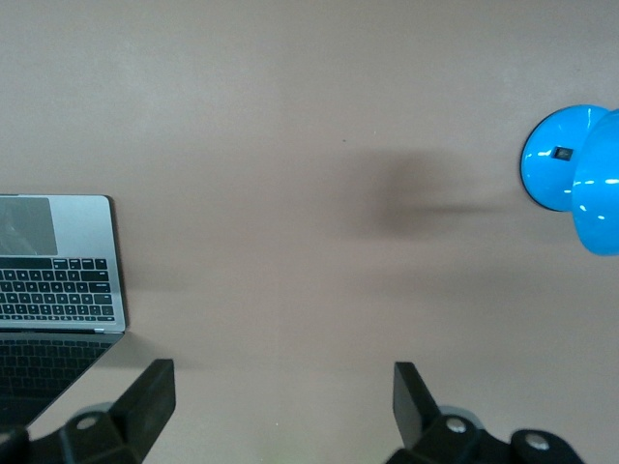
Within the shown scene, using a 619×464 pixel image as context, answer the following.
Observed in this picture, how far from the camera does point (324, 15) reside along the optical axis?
46.8cm

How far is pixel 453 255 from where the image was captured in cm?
54.1

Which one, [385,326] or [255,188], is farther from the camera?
[385,326]

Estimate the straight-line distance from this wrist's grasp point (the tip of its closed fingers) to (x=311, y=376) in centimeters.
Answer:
45.9

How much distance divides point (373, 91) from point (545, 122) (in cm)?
23.0

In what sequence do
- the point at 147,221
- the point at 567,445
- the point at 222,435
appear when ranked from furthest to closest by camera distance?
the point at 222,435 > the point at 147,221 > the point at 567,445

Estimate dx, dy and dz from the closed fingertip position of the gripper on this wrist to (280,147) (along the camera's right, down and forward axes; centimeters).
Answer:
(-3.2, -17.6, 34.4)

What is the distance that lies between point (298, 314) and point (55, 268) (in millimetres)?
364

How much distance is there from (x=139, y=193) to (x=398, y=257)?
38.0 cm

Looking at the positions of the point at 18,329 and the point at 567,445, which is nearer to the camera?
the point at 567,445

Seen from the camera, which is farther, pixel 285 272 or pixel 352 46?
pixel 285 272

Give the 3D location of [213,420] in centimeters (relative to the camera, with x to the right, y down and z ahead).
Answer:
(-16.3, 30.8, 61.4)

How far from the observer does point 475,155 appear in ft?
1.662

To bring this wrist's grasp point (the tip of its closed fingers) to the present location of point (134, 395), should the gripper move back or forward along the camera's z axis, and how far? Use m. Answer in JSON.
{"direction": "back", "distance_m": 0.044}

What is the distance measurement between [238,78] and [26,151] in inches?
12.30

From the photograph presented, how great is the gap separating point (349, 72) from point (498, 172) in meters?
0.244

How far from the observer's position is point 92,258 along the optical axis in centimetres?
54.1

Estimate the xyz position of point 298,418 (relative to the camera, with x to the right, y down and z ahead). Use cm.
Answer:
(-2.2, 30.3, 61.1)

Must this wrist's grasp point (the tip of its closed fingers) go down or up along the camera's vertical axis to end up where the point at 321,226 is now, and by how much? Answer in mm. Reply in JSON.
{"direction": "up", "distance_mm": 69}

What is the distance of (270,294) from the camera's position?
0.559 m

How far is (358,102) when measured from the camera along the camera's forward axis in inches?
19.39

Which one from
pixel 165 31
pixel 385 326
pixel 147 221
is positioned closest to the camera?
pixel 165 31

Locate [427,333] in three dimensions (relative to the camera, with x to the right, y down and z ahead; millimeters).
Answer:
(177, 152, 571)

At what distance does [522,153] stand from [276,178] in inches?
13.30

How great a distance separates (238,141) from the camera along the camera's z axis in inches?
19.93

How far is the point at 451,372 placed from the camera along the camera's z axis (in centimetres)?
58.7

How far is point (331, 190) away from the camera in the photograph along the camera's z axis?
0.521m
